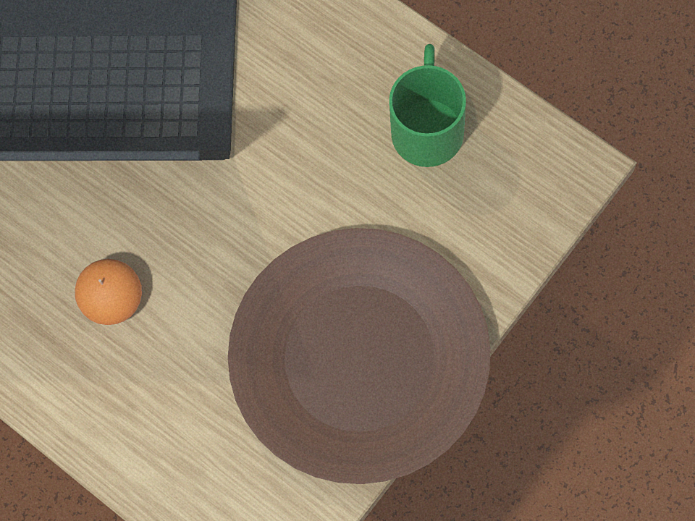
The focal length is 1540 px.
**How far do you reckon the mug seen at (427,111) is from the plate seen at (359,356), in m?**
roughly 0.26 m

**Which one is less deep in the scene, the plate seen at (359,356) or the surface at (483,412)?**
the plate seen at (359,356)

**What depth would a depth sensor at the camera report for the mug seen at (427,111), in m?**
roughly 1.55 m

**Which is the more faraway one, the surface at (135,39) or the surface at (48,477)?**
the surface at (48,477)

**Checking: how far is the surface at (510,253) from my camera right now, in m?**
roughly 1.51 m

